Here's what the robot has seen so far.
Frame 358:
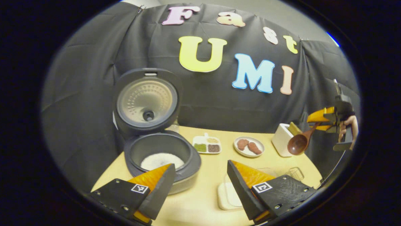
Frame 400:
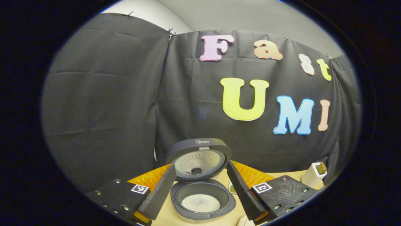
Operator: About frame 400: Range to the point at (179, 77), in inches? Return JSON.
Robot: {"result_in": 33.9}
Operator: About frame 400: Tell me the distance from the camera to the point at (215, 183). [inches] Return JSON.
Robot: {"result_in": 15.6}
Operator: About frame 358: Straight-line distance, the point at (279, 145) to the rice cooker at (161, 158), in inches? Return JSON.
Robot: {"result_in": 28.0}
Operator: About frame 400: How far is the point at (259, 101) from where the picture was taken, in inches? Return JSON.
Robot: {"result_in": 26.8}
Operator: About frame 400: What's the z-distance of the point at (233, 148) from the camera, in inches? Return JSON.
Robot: {"result_in": 29.4}
